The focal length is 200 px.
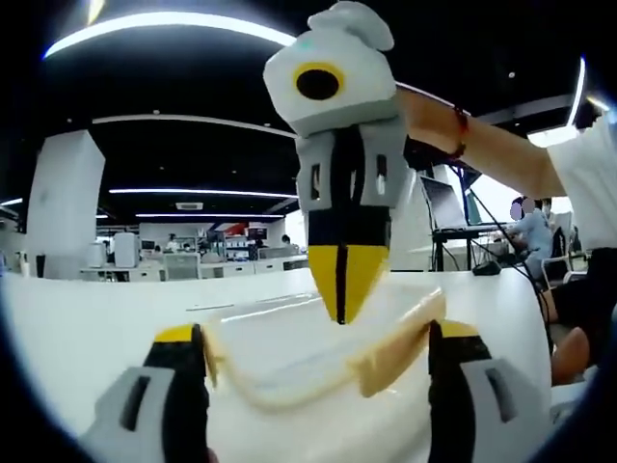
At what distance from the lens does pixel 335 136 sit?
0.127 meters

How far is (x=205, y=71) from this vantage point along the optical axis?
61.16 inches

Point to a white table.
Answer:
(87,328)

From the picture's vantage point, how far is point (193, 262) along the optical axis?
197.0 cm

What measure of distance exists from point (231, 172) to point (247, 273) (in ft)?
8.861

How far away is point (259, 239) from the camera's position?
16.975ft

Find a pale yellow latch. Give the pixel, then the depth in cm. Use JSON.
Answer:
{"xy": [400, 352], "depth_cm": 8.9}

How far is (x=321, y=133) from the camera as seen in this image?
13.2 centimetres

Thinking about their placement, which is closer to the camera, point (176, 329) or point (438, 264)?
point (176, 329)

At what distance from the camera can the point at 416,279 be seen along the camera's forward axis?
22.29 inches

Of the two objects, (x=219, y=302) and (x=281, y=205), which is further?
(x=281, y=205)

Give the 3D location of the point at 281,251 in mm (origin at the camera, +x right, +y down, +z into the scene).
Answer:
(-602, 397, 3856)

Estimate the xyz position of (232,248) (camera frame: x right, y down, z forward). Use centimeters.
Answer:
(-200.2, 44.4, 477.1)

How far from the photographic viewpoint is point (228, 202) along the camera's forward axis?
5.211 meters

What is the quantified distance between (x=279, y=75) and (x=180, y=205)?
236.66 inches

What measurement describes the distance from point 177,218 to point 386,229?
6.259m

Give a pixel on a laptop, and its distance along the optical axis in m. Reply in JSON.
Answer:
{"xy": [443, 203], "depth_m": 0.778}

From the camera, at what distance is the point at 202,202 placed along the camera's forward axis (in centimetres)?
507.9

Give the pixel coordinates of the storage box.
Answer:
(280, 342)

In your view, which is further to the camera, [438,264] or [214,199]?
[214,199]

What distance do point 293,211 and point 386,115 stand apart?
17.185 ft
